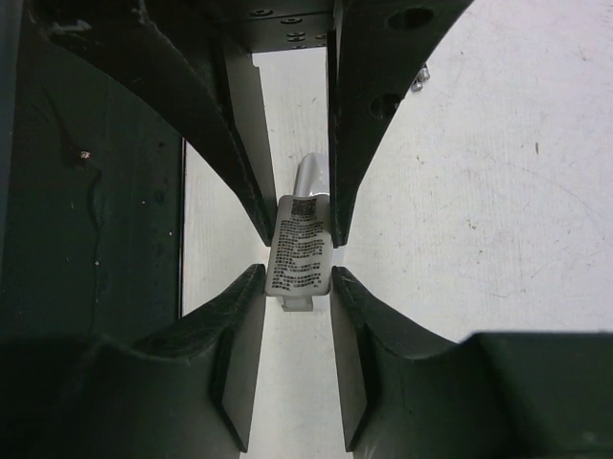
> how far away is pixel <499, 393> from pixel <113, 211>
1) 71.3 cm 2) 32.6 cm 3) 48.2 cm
2
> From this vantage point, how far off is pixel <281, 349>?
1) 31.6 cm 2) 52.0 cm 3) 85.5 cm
1
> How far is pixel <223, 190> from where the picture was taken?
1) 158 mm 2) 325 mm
2
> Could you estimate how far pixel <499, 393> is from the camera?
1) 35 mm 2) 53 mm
1
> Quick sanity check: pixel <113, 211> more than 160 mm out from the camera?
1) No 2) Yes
2
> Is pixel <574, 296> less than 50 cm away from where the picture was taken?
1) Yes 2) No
1
